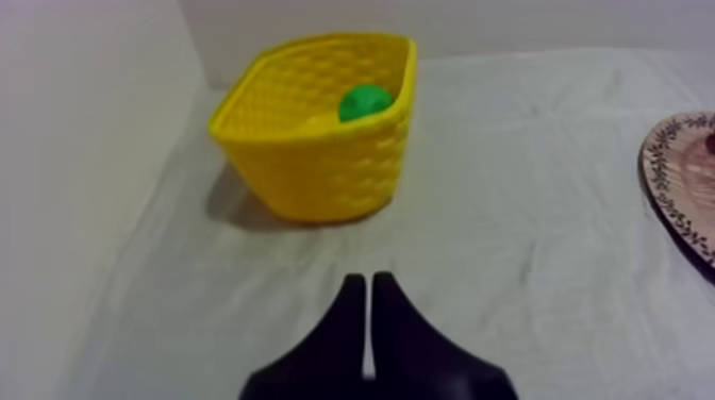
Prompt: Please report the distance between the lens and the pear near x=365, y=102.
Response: around 0.466 m

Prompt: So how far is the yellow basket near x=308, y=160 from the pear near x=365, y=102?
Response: around 0.155 m

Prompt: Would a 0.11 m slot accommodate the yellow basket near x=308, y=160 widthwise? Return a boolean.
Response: false

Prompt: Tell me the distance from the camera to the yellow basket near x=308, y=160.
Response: around 0.343 m

